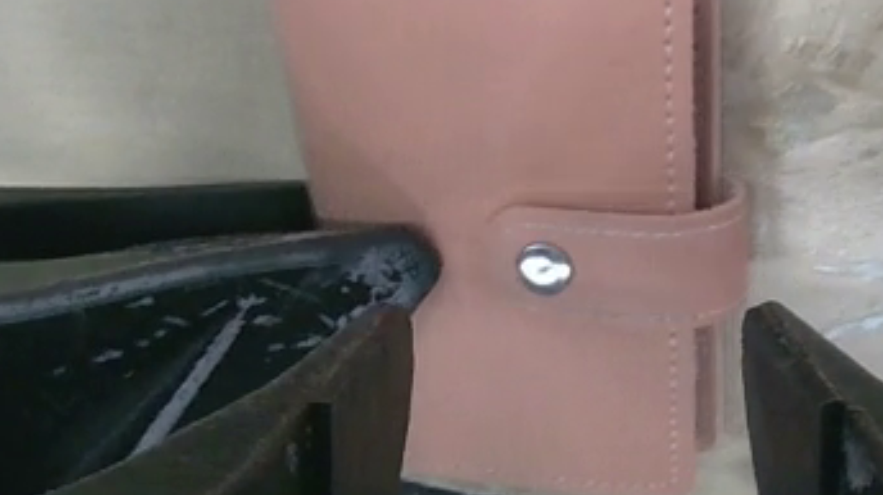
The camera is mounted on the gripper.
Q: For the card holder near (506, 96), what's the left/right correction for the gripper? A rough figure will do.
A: left 1 cm
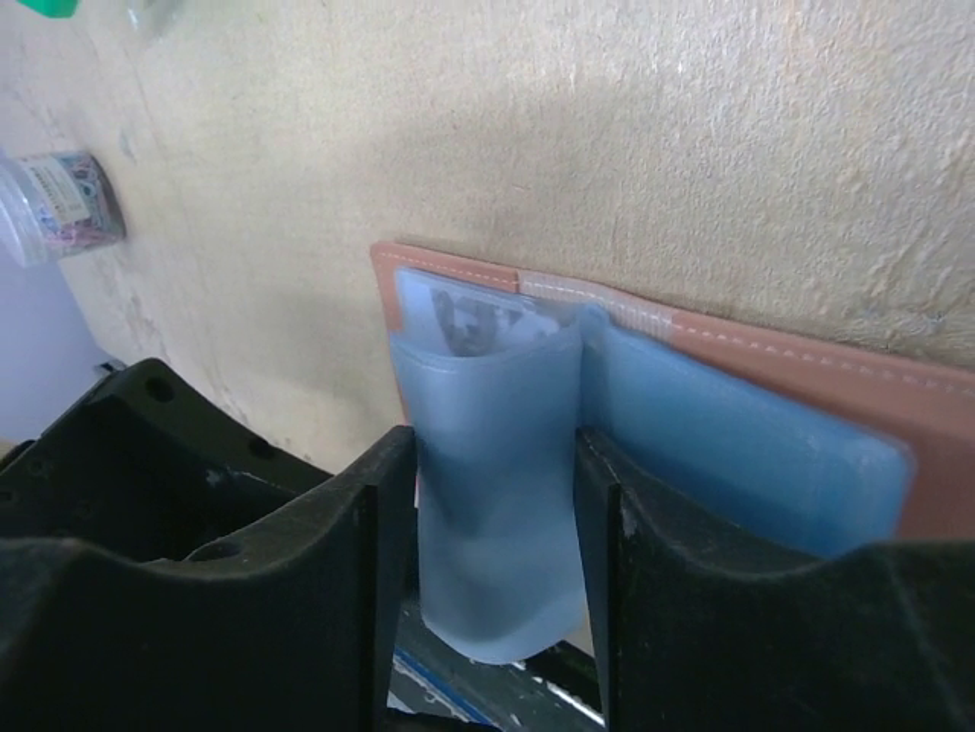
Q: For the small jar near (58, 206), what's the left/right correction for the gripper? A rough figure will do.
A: left 25 cm
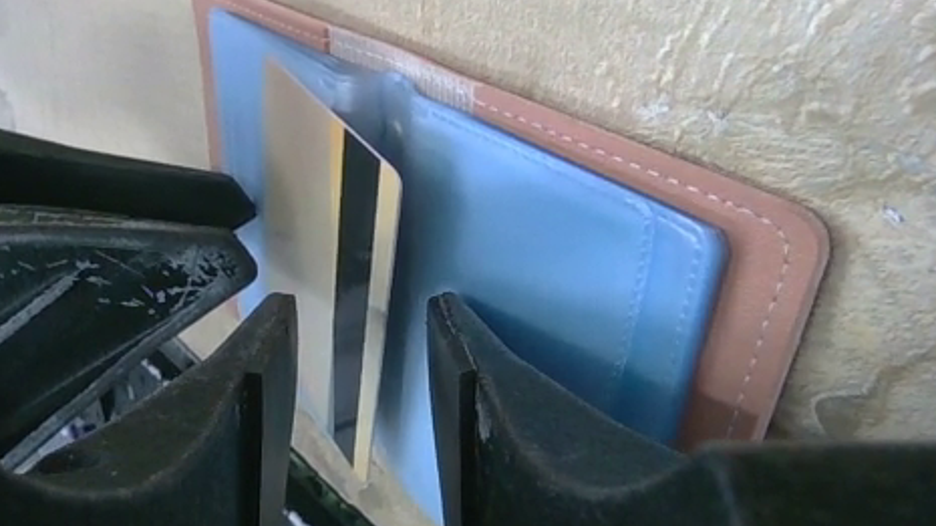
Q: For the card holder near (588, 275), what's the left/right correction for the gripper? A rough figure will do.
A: right 3 cm
